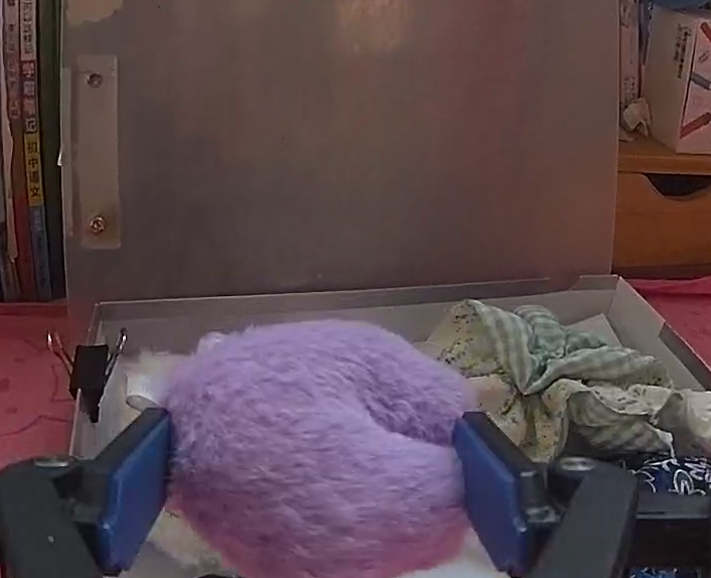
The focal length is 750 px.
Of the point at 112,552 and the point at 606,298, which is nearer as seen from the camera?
the point at 112,552

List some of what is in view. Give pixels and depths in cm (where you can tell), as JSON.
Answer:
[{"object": "purple plush", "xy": [318, 455], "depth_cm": 13.2}, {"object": "box", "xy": [641, 294]}]

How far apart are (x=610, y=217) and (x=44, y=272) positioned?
332 millimetres

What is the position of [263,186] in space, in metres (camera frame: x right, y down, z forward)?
(-0.048, -0.053, 0.389)

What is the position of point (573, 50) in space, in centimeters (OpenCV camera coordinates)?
(12.7, -13.6, 40.7)

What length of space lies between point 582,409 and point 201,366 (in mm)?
203

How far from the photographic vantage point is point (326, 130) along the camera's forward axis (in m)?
0.391

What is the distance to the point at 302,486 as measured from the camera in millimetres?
128

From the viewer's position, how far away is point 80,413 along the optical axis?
11.51 inches

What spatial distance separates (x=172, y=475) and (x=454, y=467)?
5.2 cm

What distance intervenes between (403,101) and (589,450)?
0.205m

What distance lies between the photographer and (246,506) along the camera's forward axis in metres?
0.128

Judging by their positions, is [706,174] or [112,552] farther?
[706,174]

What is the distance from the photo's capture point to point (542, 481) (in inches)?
4.25

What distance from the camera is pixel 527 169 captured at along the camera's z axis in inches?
16.45

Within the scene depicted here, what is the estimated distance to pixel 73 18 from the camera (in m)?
0.344

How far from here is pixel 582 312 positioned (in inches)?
16.96

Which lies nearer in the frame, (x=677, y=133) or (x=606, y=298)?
(x=606, y=298)
